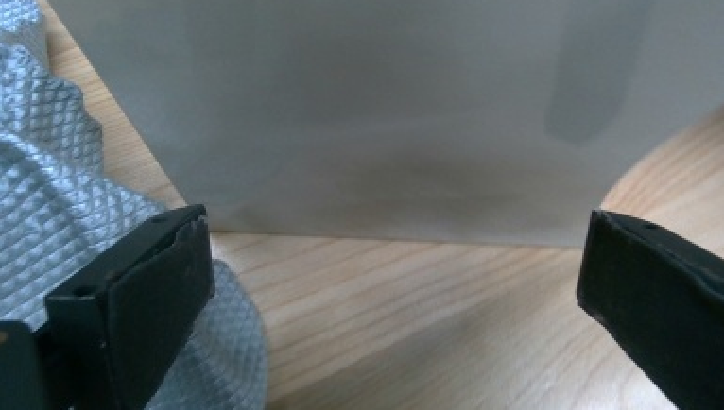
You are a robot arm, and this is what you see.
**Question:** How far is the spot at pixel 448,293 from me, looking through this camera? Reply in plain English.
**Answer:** 0.134 m from the camera.

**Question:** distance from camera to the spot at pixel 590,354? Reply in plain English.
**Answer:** I'd say 0.129 m.

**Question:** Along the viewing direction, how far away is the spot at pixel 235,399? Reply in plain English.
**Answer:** Roughly 0.110 m.

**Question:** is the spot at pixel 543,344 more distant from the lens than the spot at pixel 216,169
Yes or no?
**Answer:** yes

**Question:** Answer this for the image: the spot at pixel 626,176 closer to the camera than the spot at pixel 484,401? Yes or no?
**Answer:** no

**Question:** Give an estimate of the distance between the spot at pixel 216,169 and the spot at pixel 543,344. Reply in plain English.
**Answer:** It comes to 0.110 m.

